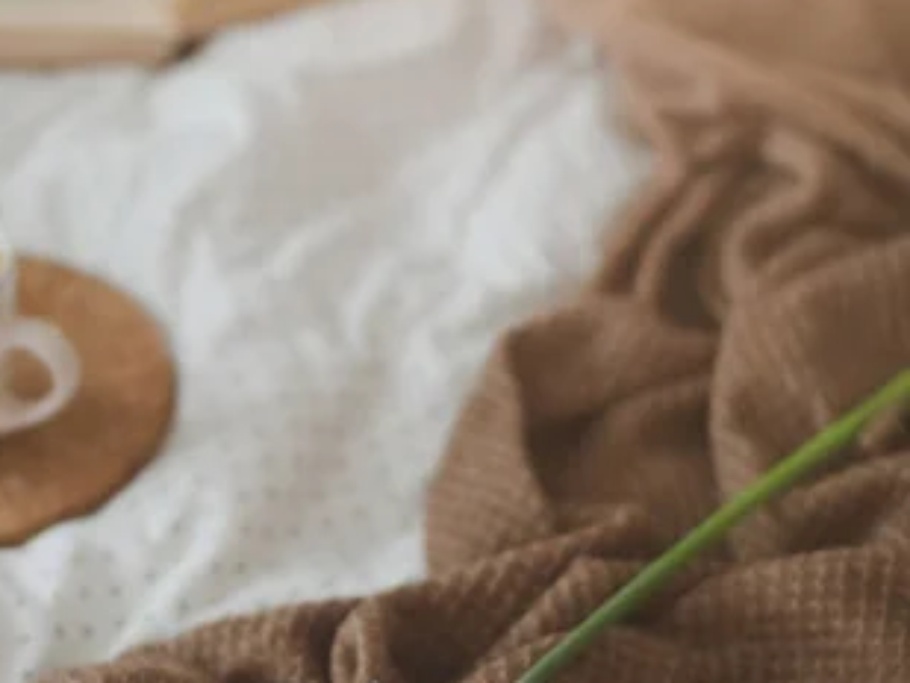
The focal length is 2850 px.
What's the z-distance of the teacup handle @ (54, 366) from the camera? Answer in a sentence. Judging by eye, the teacup handle @ (54, 366) is 105.8 cm from the camera.
